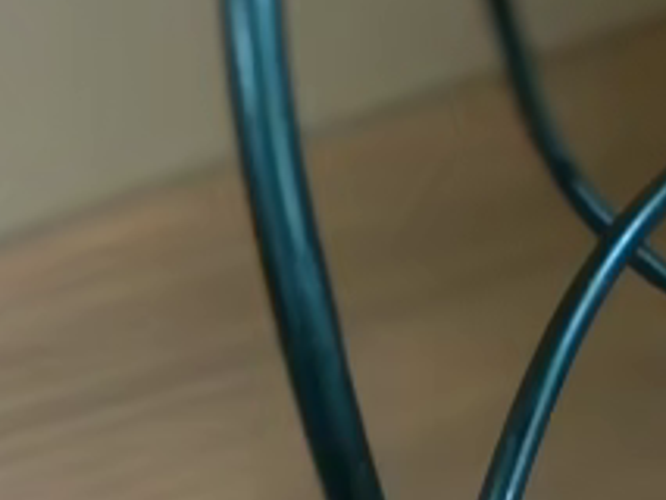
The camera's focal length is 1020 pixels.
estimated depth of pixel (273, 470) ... 0.46 m
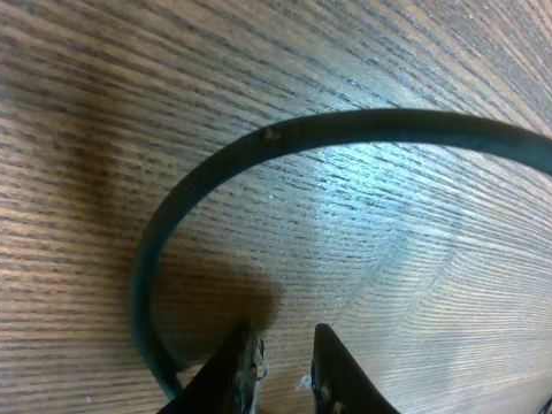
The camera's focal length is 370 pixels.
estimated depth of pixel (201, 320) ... 0.09 m
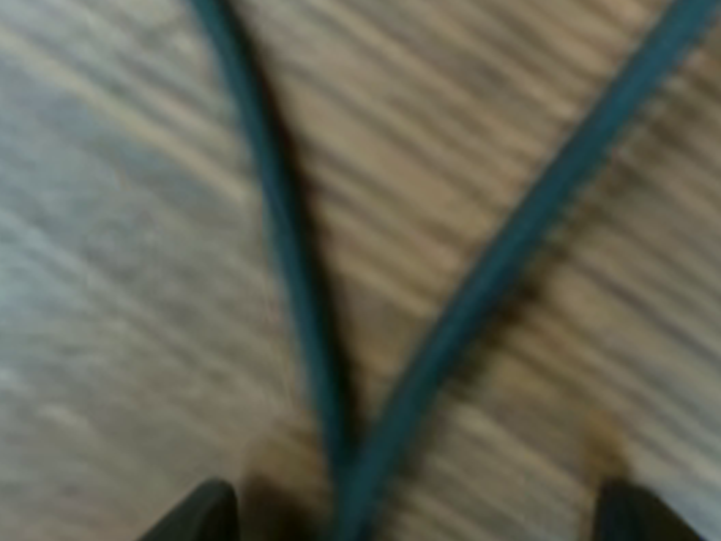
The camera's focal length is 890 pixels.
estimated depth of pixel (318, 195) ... 0.09 m
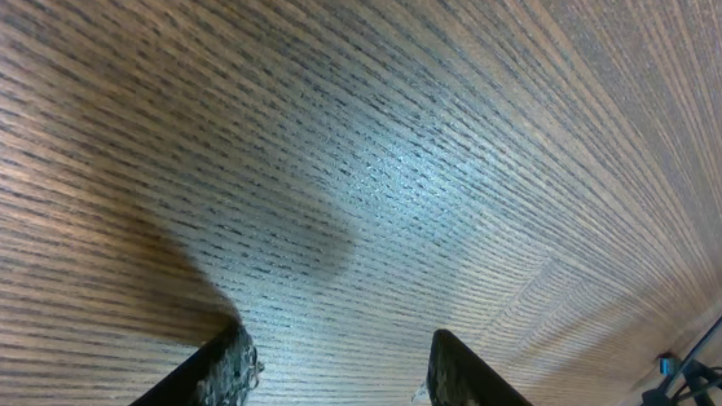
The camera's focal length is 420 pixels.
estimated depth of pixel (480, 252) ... 0.13 m
